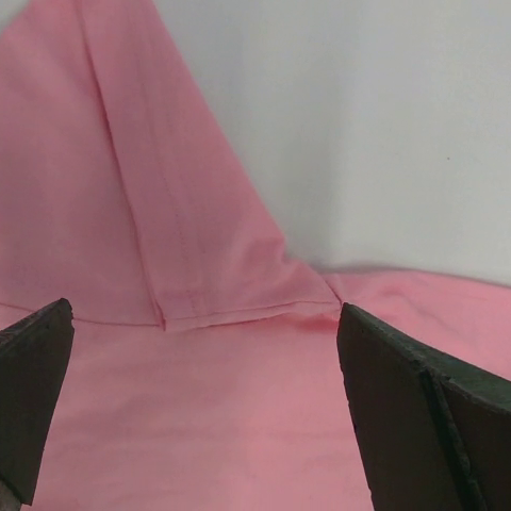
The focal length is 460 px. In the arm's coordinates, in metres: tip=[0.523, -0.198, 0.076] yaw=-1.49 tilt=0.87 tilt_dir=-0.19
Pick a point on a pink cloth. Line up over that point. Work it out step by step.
Pink cloth: at (68, 192)
Where the gripper would land: (164, 290)
Offset right in the picture ≈ -0.041 m
Offset up in the picture ≈ 0.041 m
Picture right, in the arm's axes = (cos(yaw), sin(yaw)) = (cos(-1.49), sin(-1.49)) = (0.081, -0.997)
Picture up, in the arm's axes = (-sin(yaw), cos(yaw)) = (0.997, 0.081)
Move = offset right * picture right + offset up * picture up = -0.041 * (0.081, -0.997) + 0.041 * (0.997, 0.081) = (0.038, 0.044) m
New position = tip + move = (0.523, -0.198) + (0.038, 0.044) = (0.561, -0.154) m
Length of the move = sqrt(0.038^2 + 0.044^2) = 0.058 m
Lined up before moving (within 0.02 m)? 0.058 >= 0.02, so no
